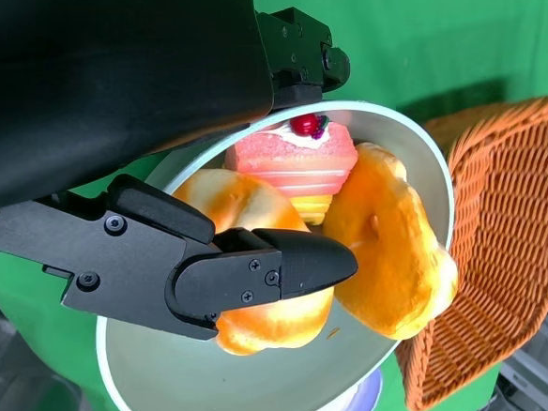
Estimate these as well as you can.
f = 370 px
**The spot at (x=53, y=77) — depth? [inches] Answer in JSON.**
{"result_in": 2.5}

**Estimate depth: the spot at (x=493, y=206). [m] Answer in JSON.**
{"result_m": 0.368}

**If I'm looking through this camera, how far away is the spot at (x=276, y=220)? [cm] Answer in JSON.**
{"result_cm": 17.2}

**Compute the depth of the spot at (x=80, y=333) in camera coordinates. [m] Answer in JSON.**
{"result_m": 0.236}

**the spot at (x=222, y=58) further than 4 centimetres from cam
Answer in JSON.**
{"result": true}

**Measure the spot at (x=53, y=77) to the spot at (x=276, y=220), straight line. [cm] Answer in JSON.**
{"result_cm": 11.9}

